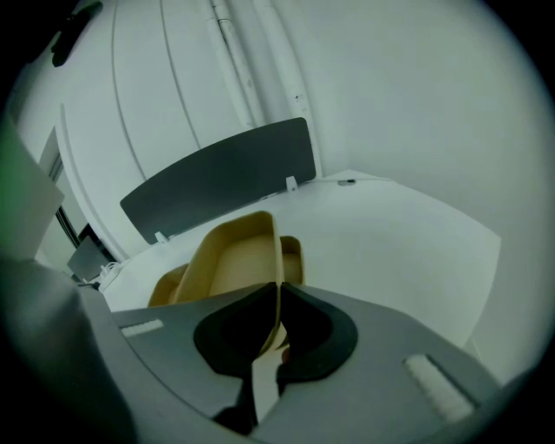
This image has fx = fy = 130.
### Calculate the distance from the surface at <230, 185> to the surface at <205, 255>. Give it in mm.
The distance separating the surface at <230, 185> and the surface at <205, 255> is roughly 336 mm.

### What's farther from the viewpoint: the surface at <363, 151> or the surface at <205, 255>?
Of the pair the surface at <363, 151> and the surface at <205, 255>, the one farther out is the surface at <363, 151>.

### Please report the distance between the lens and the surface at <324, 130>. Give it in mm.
The camera sees the surface at <324, 130> at a depth of 499 mm.

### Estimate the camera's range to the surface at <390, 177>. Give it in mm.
The surface at <390, 177> sits 381 mm from the camera.

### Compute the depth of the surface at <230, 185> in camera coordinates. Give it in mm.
Measured from the camera, the surface at <230, 185> is 440 mm away.

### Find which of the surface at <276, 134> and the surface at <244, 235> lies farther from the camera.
Of the surface at <276, 134> and the surface at <244, 235>, the one sitting further away is the surface at <276, 134>.

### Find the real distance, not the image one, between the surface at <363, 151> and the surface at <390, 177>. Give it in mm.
The 3D distance between the surface at <363, 151> and the surface at <390, 177> comes to 149 mm.

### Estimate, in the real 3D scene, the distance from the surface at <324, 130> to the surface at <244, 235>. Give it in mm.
The surface at <244, 235> lies at a distance from the surface at <324, 130> of about 575 mm.

